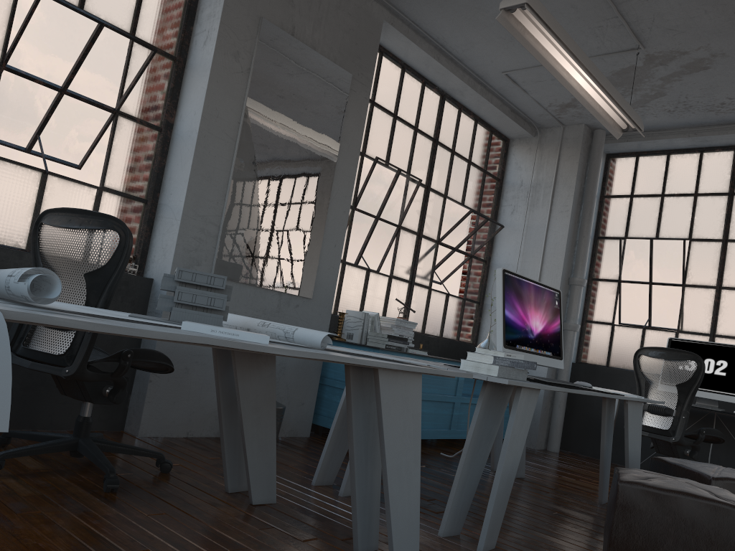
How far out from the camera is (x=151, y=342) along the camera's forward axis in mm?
3649

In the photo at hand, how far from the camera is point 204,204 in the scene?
3.78 metres

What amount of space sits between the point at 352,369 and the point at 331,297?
8.34 feet

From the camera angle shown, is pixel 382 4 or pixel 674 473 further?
pixel 382 4

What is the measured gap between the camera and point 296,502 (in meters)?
2.80

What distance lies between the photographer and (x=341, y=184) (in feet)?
15.2

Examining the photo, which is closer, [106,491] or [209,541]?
[209,541]

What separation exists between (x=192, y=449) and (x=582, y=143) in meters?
4.85

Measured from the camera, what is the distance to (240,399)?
101 inches

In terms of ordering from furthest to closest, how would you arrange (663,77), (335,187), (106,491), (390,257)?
1. (390,257)
2. (663,77)
3. (335,187)
4. (106,491)

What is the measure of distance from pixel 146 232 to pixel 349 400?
7.32 ft

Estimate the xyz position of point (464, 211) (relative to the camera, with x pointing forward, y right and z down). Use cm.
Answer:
(3723, 569, -480)

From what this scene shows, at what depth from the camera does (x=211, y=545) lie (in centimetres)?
210

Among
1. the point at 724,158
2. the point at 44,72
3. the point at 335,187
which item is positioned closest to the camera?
the point at 44,72

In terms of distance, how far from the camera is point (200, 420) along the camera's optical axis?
3.88m

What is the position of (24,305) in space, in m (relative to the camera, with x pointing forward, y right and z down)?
(1.51, -0.81, 0.03)

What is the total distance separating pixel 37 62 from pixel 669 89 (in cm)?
474

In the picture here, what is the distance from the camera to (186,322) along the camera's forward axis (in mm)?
1697

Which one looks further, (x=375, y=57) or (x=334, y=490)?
(x=375, y=57)

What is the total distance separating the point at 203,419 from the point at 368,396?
6.60 ft

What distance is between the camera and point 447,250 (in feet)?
20.7

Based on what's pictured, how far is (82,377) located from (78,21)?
73.6 inches

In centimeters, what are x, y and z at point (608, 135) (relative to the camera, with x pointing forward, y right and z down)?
(655, 248, -163)
